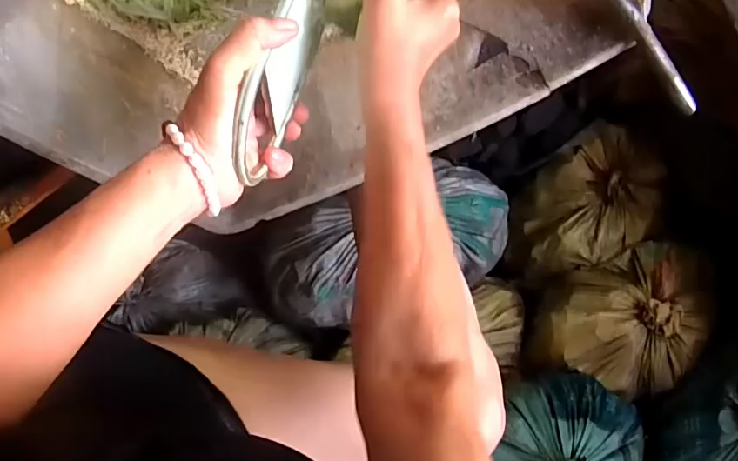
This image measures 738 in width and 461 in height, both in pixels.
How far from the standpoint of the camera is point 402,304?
35.2 cm

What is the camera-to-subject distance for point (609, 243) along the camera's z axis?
91.9 cm

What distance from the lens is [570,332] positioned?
2.831 feet

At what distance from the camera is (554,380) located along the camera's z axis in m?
0.838

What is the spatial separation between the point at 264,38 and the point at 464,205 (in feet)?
1.968

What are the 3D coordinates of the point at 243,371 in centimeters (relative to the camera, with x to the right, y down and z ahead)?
(-9.5, 11.8, 42.1)

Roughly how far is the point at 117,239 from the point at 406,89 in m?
0.207

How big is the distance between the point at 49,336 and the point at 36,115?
19.3 cm

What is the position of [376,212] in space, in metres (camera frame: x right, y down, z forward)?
(0.005, -0.012, 0.362)

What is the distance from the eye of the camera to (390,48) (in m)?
0.333

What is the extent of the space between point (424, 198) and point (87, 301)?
217 millimetres

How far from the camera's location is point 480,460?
282mm

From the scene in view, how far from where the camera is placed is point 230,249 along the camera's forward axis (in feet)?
3.308

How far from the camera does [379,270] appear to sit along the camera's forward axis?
1.177ft

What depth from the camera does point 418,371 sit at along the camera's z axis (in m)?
0.341

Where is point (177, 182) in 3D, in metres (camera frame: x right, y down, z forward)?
(-0.103, -0.025, 0.276)
